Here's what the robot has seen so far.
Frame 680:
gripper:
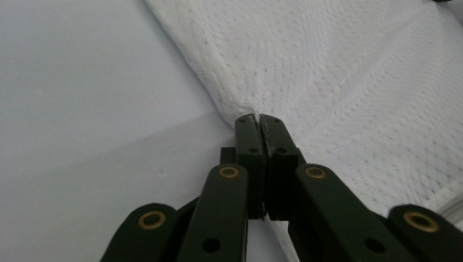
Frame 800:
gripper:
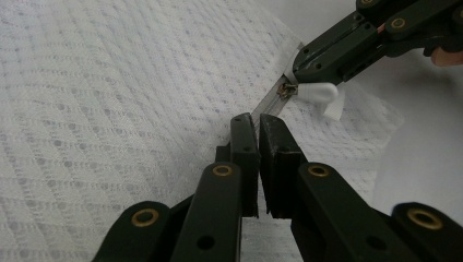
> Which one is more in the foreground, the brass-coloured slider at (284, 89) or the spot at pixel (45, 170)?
The spot at pixel (45, 170)
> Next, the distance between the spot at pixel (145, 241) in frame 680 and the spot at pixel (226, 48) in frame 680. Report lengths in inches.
4.5 in
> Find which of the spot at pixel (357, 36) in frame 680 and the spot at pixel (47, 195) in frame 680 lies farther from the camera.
The spot at pixel (357, 36) in frame 680
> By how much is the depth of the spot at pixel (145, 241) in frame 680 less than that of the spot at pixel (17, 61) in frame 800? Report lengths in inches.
1.6 in
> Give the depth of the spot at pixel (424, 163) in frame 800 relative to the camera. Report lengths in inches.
6.3 in
